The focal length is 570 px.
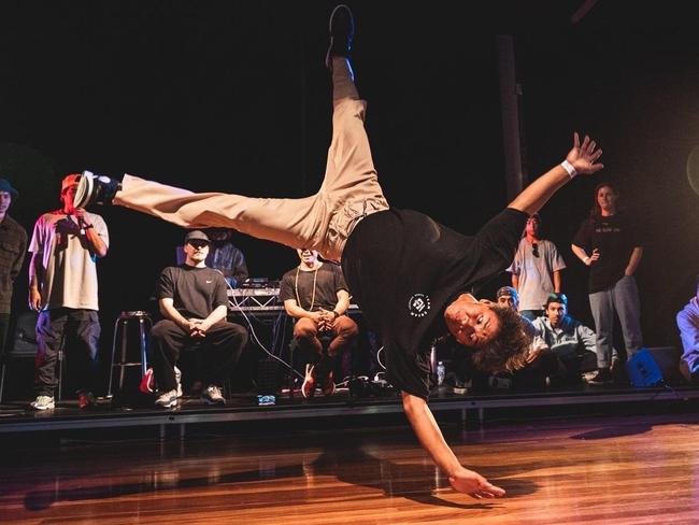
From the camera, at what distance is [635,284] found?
5375 mm

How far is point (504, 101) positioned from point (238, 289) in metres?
3.91

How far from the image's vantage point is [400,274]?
247 cm

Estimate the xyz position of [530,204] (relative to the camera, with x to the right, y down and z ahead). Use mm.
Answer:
(847, -269, 2666)

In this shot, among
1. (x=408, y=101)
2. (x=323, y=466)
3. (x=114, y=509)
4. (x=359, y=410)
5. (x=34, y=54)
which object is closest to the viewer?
(x=114, y=509)

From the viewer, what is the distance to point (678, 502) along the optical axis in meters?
2.09

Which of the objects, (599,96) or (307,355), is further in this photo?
(599,96)

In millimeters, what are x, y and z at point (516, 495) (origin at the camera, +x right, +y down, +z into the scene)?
(668, 929, 2275)

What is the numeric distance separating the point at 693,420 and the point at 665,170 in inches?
129

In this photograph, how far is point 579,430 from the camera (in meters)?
3.91

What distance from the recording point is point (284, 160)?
6484 mm

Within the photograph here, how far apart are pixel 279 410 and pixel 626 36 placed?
5.75 meters

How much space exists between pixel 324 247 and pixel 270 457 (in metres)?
1.26

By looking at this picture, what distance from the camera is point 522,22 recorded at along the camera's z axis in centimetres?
642

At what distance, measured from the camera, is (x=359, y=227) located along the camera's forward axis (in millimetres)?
2826

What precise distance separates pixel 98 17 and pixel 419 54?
137 inches

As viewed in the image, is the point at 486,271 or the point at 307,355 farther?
the point at 307,355

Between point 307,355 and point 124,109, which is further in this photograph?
point 124,109

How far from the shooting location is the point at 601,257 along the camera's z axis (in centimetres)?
547

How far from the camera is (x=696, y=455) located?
2904mm

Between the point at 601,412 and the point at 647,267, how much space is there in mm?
2310

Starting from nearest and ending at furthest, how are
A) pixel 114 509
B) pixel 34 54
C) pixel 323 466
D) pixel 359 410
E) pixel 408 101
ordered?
pixel 114 509 < pixel 323 466 < pixel 359 410 < pixel 34 54 < pixel 408 101

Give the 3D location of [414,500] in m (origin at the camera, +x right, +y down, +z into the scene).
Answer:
(0.26, 0.94, 2.26)
